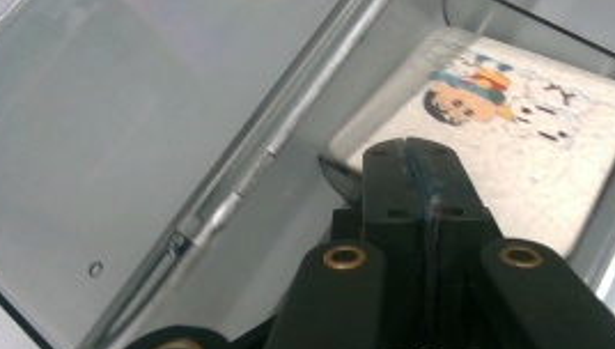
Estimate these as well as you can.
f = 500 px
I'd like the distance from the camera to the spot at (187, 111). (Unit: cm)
15.8 centimetres

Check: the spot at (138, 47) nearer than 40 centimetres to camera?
Yes

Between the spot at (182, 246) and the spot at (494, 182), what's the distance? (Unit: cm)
6.5 centimetres

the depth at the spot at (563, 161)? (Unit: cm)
10.5 centimetres

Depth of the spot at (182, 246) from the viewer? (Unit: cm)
9.4 centimetres

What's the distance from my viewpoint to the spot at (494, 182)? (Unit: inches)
4.1 inches

